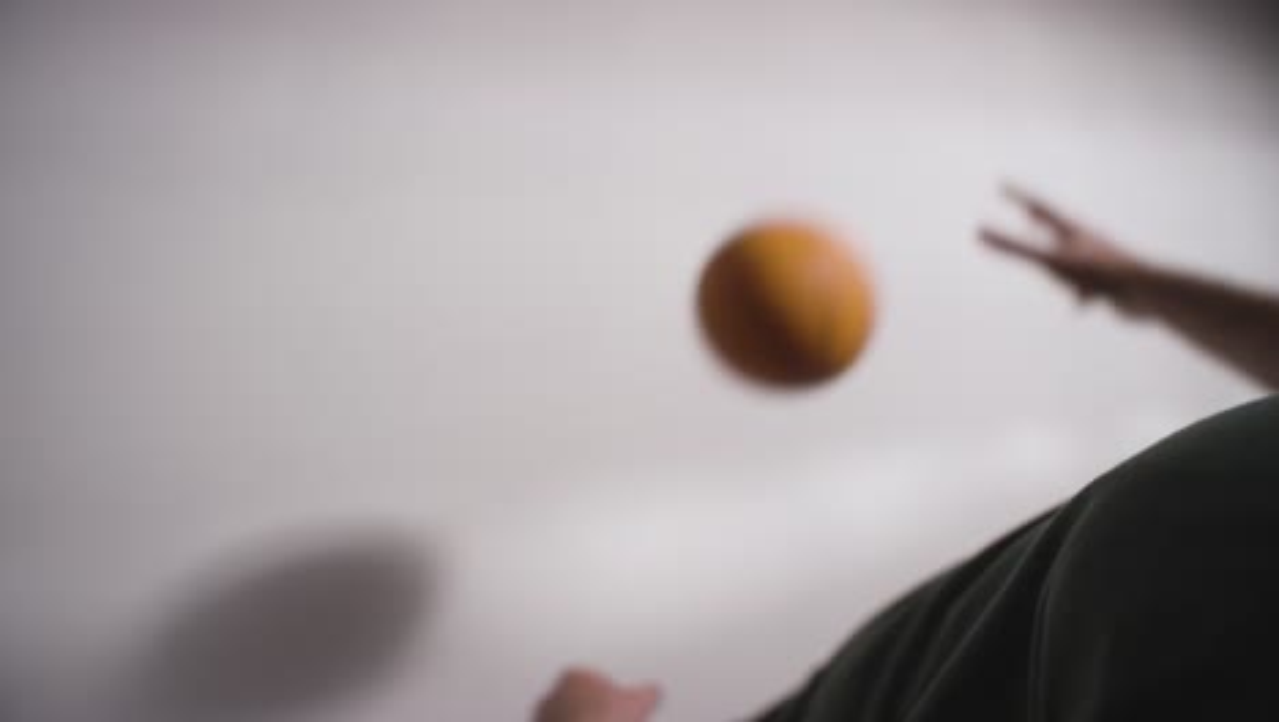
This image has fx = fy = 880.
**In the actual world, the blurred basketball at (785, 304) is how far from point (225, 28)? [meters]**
Roughly 1.00m.

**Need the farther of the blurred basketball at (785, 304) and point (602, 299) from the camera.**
The farther one is point (602, 299).

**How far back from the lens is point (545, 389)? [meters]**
I'd say 1.54m.

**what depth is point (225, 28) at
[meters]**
Around 1.41m.

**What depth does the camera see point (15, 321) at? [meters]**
Around 1.29m.

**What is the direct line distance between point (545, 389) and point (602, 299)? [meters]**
That's roughly 0.19m.

